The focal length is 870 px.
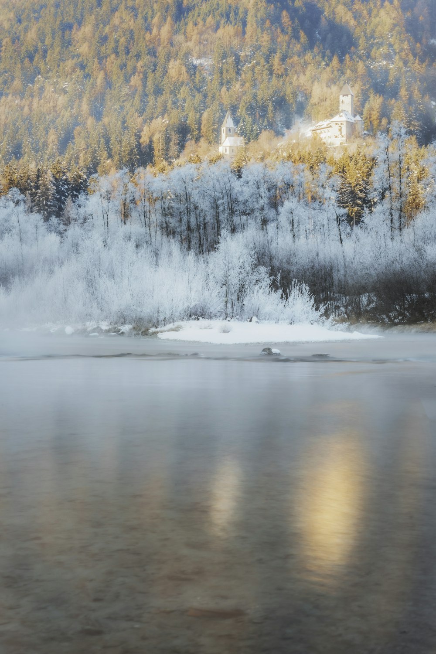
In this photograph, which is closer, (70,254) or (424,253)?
(424,253)

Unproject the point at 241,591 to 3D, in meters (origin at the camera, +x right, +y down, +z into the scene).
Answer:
(0.11, 1.26, 4.13)

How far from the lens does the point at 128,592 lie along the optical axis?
4.09 metres

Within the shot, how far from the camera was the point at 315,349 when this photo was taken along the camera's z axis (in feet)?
89.5

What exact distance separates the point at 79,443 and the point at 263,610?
535 centimetres

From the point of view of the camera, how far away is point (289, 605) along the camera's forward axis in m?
3.93

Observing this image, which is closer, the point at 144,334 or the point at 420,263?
the point at 144,334

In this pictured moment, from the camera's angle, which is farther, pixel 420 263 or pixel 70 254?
pixel 70 254

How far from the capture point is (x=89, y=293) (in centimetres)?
4275

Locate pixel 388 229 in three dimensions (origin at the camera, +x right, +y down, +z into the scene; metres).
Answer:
(14.95, -8.50, 76.25)

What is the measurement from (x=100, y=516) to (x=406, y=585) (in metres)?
2.24

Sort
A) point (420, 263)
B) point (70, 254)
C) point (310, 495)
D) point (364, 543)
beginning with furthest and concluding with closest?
point (70, 254)
point (420, 263)
point (310, 495)
point (364, 543)

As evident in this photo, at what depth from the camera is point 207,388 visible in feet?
49.8

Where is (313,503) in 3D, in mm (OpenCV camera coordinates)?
(674, 1243, 6133)

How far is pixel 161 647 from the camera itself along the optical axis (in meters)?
3.45

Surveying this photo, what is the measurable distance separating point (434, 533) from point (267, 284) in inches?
1465

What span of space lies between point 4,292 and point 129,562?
46.4m

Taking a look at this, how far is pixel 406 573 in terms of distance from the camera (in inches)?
174

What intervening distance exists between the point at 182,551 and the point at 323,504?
1.55 m

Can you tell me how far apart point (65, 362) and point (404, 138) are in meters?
59.9

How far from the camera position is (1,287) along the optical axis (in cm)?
5016

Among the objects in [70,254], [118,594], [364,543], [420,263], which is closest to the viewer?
[118,594]

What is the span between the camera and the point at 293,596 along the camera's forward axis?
4055 millimetres
